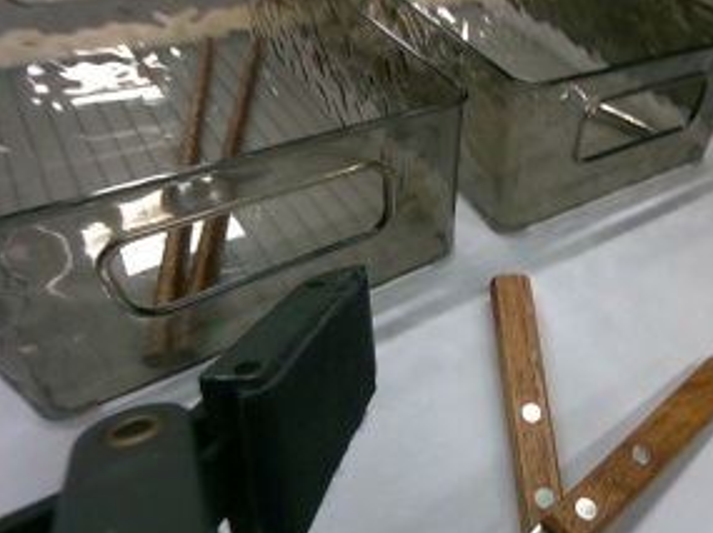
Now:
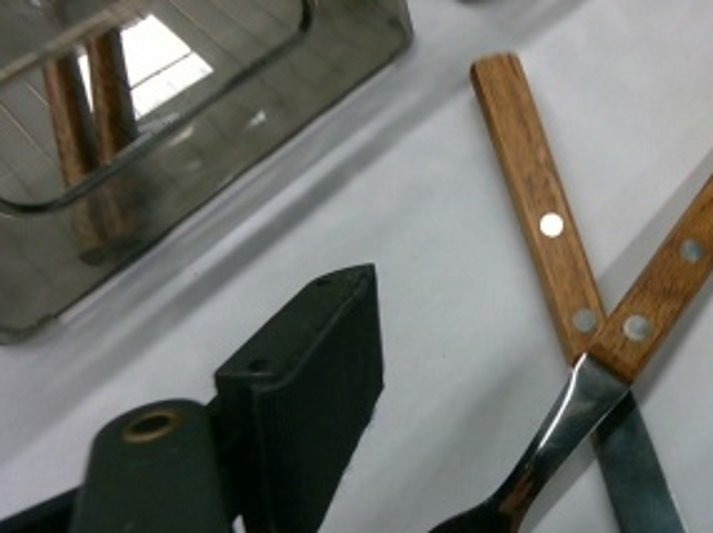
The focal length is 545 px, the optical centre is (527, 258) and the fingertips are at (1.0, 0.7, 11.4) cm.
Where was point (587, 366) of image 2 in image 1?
out of view
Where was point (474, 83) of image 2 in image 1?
[491, 292]
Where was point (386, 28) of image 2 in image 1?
[433, 239]
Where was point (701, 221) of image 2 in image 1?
[652, 433]
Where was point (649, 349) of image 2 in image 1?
[594, 529]
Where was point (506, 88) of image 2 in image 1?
[516, 300]
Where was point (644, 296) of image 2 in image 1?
[596, 483]
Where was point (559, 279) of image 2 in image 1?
[529, 458]
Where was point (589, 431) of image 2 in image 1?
out of view
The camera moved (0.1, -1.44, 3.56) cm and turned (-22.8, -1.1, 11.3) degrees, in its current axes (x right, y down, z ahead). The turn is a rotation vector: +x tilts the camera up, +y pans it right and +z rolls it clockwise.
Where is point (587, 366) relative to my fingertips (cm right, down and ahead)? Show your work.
Same point in image 1: out of view, so can't triangulate
Depth by eye ~ 12.4 cm
Right of the camera = (x - centre x) * depth / focal length = (587 - 527) * 12.4 / 545 = 1.4 cm
Down from the camera = (y - centre y) * depth / focal length = (366 - 258) * 12.4 / 545 = 2.5 cm
From the fingertips = (right, down, depth) - fingertips = (1.4, 2.5, 12.4) - (1.0, 0.7, 11.4) = (0.4, 1.8, 1.0) cm
Is that point where the fingertips would close? no
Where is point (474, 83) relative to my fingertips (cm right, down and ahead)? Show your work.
Same point in image 1: (491, 292)
Lens distortion: small, but the parallax is too slight for a reliable depth
Depth by eye ~ 16.7 cm
Right of the camera = (x - centre x) * depth / focal length = (474 - 527) * 16.7 / 545 = -1.6 cm
Down from the camera = (y - centre y) * depth / focal length = (83 - 258) * 16.7 / 545 = -5.4 cm
From the fingertips = (right, down, depth) - fingertips = (-1.6, -5.4, 16.7) - (1.0, 0.7, 11.4) = (-2.6, -6.1, 5.3) cm
Is that point where the fingertips would close? no
